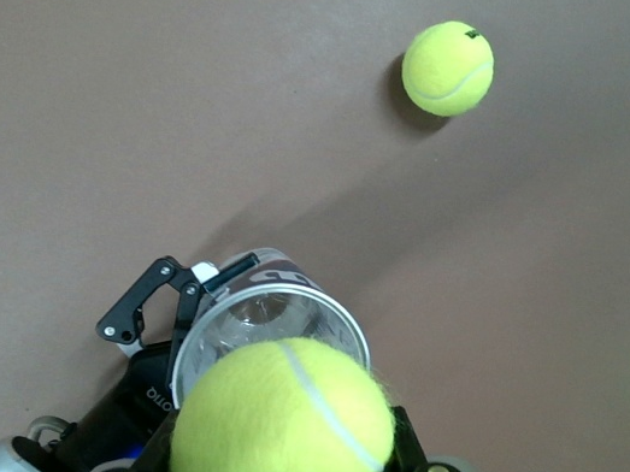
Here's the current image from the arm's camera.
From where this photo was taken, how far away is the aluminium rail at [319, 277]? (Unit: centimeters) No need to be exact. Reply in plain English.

I can't tell, because I don't see any aluminium rail.

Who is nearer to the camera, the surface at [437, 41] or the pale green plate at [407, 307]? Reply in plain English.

I can't find the pale green plate in this picture.

